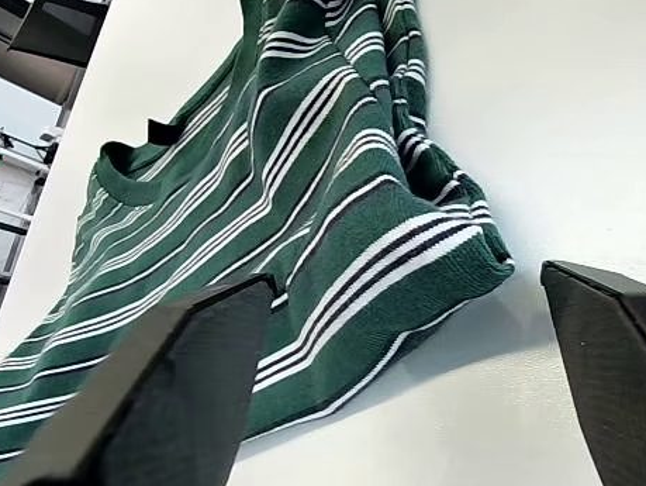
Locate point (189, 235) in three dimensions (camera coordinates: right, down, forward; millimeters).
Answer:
(-76, -4, 262)

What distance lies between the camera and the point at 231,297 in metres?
0.083

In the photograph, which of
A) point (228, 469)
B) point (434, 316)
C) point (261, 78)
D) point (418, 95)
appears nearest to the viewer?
point (228, 469)

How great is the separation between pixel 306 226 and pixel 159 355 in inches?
4.69

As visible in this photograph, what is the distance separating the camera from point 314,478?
0.461 ft

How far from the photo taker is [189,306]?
0.240 ft

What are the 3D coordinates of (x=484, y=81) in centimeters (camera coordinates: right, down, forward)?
(5.6, -5.7, 14.5)

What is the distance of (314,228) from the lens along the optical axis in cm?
14.4

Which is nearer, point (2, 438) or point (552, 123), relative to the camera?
point (552, 123)

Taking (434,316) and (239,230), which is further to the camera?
(239,230)

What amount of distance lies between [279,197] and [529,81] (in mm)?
113

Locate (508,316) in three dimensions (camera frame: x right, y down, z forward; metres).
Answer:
(0.050, 0.020, 0.109)

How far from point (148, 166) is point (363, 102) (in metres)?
0.257

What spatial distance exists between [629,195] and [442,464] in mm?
86

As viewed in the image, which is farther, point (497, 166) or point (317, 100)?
point (317, 100)

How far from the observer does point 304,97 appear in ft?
0.629

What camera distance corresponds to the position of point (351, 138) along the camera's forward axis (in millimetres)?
150

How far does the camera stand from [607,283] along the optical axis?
68 millimetres

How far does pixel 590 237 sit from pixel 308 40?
17.6 centimetres

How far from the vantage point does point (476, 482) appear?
0.330 ft

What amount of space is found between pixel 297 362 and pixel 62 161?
0.585 meters

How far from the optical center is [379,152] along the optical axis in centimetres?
13.3

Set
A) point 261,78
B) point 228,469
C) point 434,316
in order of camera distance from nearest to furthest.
point 228,469, point 434,316, point 261,78
